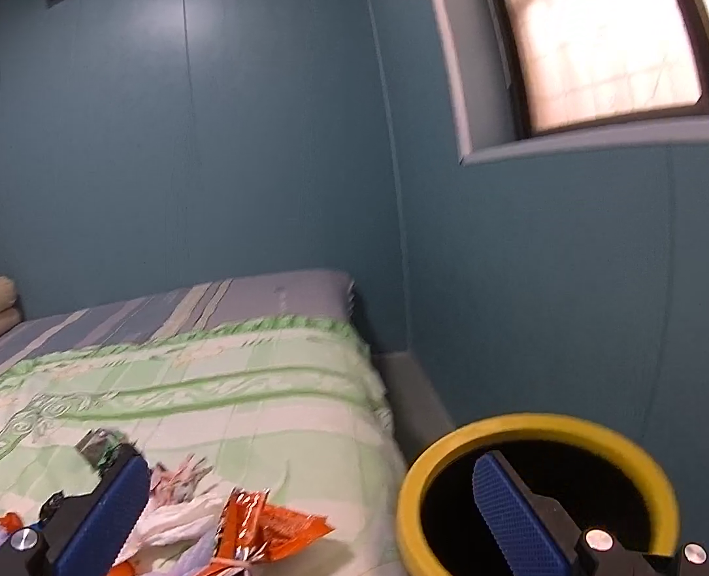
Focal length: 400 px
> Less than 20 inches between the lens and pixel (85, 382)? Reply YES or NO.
NO
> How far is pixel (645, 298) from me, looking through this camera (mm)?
393 millimeters
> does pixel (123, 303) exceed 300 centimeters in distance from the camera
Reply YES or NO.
NO
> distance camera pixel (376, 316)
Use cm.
189.6 centimeters
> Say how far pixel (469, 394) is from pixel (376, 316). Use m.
0.839 meters
